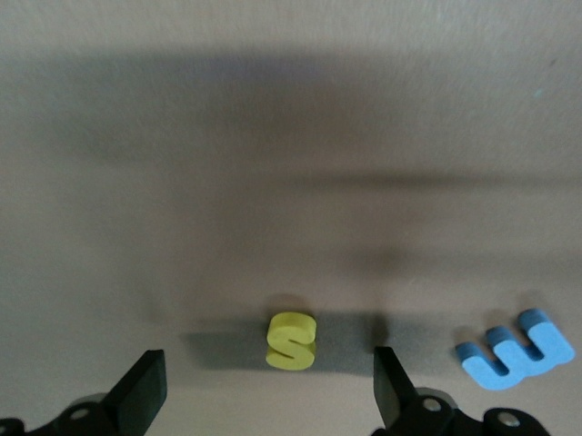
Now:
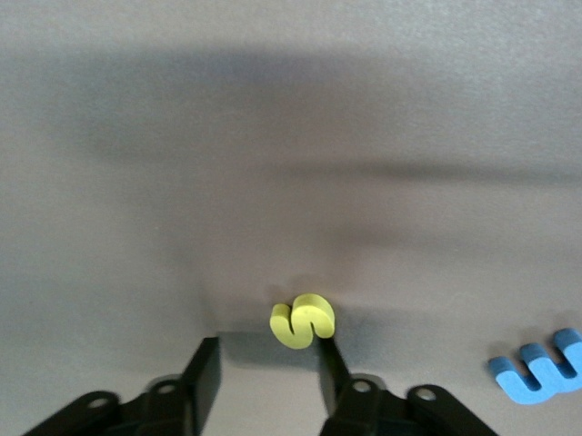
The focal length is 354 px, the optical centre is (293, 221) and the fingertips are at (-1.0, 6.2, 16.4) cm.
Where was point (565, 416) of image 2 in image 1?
[540, 400]
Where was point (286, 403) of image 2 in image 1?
[255, 401]
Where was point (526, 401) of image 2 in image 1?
[495, 387]
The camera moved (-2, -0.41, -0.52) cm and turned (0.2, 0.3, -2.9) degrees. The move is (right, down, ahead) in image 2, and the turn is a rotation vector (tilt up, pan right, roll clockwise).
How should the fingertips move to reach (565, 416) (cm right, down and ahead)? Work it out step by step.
In image 1: (540, 400)
Lens distortion: small
With the camera's turn undone = (540, 400) rotated by (-0.2, -0.3, 2.9) degrees = (528, 413)
Shift in x = 528 - 565 = -37 px
Pixels from centre = 528 - 293 = 235 px
Depth = (focal length * move right - pixels from centre * move ahead) / shift = (354 * (-2) - 235 * (-0.52)) / (-37) = (-708 - (-122.2)) / (-37) = -585.8 / (-37) = 15.8 cm
Right of the camera = (x - centre x) * depth / focal length = (565 - 293) * 15.8 / 354 = 12.1 cm
Down from the camera = (y - centre y) * depth / focal length = (416 - 221) * 15.8 / 354 = 8.7 cm
Offset = (right, down, depth) - fingertips = (12.1, 8.7, 15.8) - (-1.0, 6.2, 16.4) = (13.1, 2.5, -0.6) cm
Would the fingertips close on that exact spot? no
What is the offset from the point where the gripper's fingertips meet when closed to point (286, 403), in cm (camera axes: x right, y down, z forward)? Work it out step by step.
In image 1: (255, 401)
Lens distortion: small
With the camera's turn undone = (255, 401) rotated by (-0.2, -0.3, 2.9) degrees = (244, 400)
Shift in x = 244 - 286 = -42 px
Pixels from centre = 244 - 293 = -49 px
Depth = (focal length * move right - pixels from centre * move ahead) / shift = (354 * (-2) - (-49) * (-0.52)) / (-42) = (-708 - 25.48) / (-42) = -733.48 / (-42) = 17.5 cm
Right of the camera = (x - centre x) * depth / focal length = (286 - 293) * 17.5 / 354 = -0.3 cm
Down from the camera = (y - centre y) * depth / focal length = (403 - 221) * 17.5 / 354 = 9.0 cm
Offset = (right, down, depth) - fingertips = (-0.3, 9.0, 17.5) - (-1.0, 6.2, 16.4) = (0.7, 2.8, 1.1) cm
Would the fingertips close on that exact spot? no
